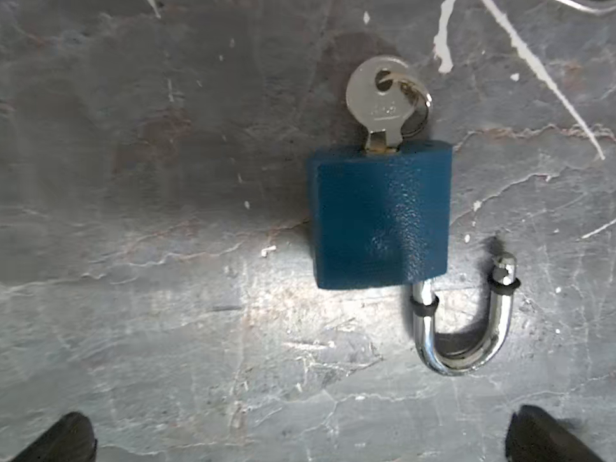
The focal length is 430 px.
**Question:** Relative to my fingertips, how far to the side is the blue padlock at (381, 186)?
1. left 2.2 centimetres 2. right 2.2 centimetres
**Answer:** 2.

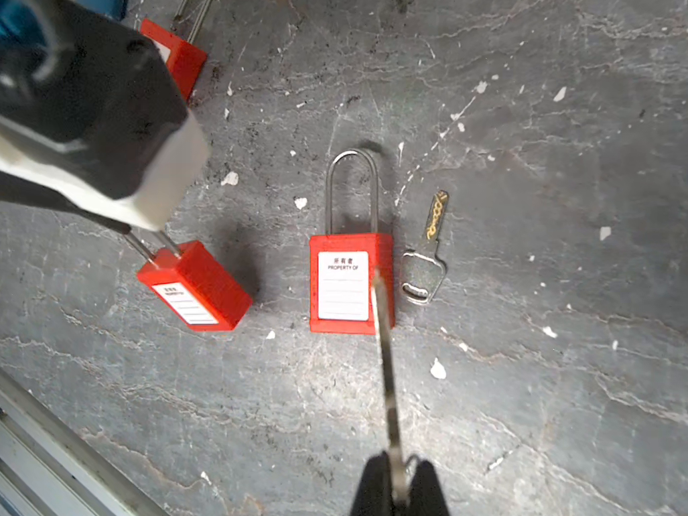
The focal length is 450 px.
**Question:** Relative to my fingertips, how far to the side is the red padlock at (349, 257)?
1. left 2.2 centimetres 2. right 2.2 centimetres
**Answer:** 1.

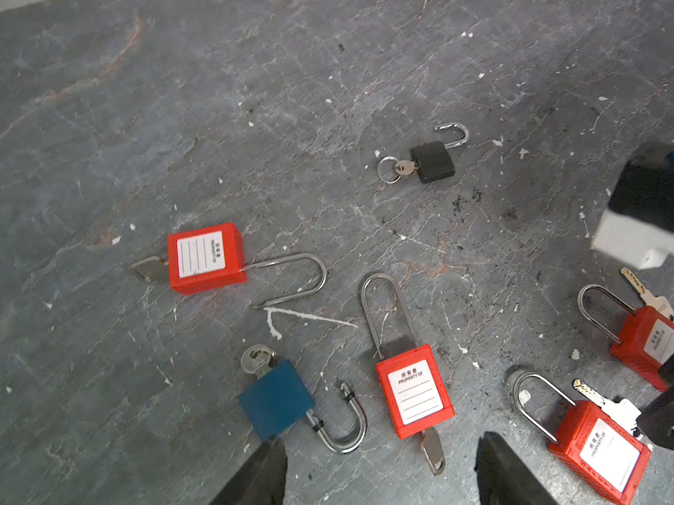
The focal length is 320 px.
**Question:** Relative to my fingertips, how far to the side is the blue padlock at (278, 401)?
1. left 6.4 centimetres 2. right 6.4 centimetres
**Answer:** 1.

